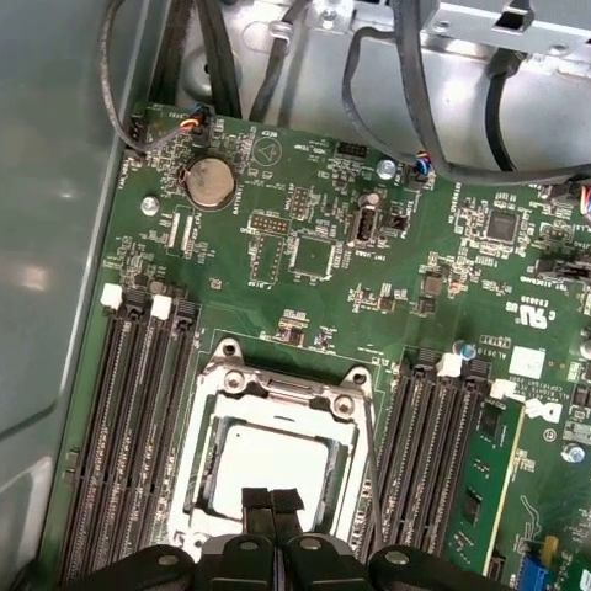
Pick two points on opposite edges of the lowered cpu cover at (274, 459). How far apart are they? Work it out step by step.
Actual size ≈ 7.6 cm
Opposite edges: (184, 442), (362, 477)
Size in pixels = sqrt((362 - 184)^2 + (477 - 442)^2) = 181 px
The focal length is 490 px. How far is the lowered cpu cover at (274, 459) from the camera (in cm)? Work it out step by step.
Depth = focal length * actual size / size in pixels = 490 * 7.6 / 181 = 20.6 cm
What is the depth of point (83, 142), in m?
0.173
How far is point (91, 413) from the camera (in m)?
0.205
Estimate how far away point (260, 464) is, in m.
0.198
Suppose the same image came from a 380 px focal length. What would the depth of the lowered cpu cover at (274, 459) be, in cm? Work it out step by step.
Depth = focal length * actual size / size in pixels = 380 * 7.6 / 181 = 16.0 cm
